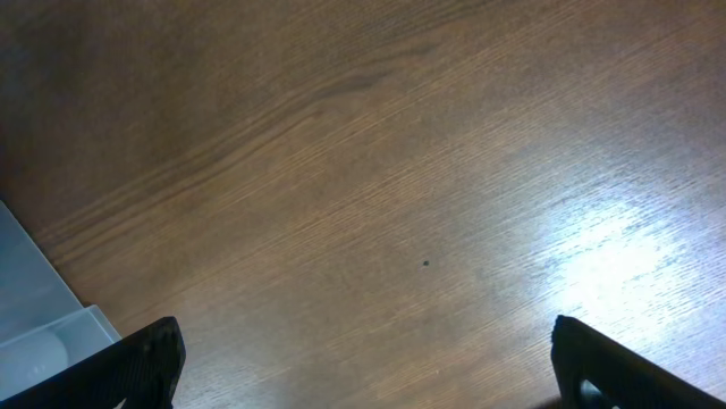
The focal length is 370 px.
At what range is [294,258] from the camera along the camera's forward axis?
12.28 inches

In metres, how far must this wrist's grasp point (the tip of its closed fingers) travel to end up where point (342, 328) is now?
0.24

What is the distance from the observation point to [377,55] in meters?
0.28

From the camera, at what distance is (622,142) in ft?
0.92

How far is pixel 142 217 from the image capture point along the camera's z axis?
1.031ft

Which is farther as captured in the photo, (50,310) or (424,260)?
(50,310)

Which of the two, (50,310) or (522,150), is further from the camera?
(50,310)

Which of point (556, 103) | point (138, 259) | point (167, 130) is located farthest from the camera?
point (138, 259)

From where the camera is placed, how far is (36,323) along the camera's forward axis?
33.8cm

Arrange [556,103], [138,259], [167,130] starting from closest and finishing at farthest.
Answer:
[556,103], [167,130], [138,259]

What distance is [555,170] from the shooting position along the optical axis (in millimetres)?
287

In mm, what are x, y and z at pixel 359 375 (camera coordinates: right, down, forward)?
(0, 153, 327)

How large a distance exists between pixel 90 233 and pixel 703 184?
1.656 ft

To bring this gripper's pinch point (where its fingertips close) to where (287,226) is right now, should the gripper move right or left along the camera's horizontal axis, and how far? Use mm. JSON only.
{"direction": "left", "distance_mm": 60}

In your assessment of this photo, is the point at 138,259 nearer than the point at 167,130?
No

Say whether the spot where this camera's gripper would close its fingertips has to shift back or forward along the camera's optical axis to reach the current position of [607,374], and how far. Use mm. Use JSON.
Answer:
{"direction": "back", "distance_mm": 25}

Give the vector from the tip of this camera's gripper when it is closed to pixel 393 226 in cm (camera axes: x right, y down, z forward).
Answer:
(2.8, -1.6, 20.7)

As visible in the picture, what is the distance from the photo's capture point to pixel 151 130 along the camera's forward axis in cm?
30.1

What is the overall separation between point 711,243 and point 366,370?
29.8 cm

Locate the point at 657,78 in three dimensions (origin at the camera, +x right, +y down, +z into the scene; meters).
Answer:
(0.221, -0.092, 0.271)

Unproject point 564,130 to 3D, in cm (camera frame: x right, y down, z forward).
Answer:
(15.7, -5.6, 28.1)

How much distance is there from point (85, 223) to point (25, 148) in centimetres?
7.9

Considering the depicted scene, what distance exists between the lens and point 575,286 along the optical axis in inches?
11.85

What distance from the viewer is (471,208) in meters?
0.30

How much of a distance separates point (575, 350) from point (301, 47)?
0.27m

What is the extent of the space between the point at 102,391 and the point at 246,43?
27.1 centimetres

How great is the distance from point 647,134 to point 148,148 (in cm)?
39.6
